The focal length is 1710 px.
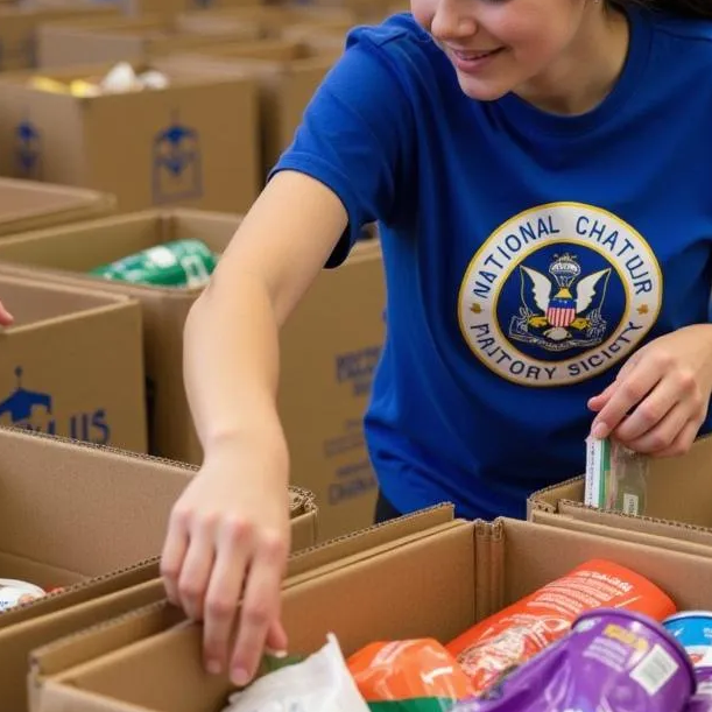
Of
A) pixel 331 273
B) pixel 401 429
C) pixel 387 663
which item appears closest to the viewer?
pixel 387 663

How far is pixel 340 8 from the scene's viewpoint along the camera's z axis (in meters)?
5.63

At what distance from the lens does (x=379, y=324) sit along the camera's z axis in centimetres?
232

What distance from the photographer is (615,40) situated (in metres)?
1.43

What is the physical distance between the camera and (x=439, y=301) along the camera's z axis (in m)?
1.43

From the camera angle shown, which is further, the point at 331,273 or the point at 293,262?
the point at 331,273

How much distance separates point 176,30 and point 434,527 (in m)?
3.72

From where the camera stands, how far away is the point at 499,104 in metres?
1.42

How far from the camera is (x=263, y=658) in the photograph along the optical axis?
98cm

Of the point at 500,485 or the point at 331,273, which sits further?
the point at 331,273

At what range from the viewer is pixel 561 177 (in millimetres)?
1400

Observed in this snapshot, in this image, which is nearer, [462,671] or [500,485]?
[462,671]

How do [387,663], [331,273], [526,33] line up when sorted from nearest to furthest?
1. [387,663]
2. [526,33]
3. [331,273]

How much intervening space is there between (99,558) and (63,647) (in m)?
0.36

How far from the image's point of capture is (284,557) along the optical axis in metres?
0.95

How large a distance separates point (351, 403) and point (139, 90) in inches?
43.5

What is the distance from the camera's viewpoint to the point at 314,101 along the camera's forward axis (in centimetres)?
140

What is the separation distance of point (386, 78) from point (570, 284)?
0.23 meters

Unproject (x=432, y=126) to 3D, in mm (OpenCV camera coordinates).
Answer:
(64, -190, 1410)

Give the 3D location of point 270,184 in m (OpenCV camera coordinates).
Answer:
(-0.07, -0.13, 1.34)

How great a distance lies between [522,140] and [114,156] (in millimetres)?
1838

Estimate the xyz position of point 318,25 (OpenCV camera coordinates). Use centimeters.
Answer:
(-10, -87, 448)

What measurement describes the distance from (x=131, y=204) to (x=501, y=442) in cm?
185
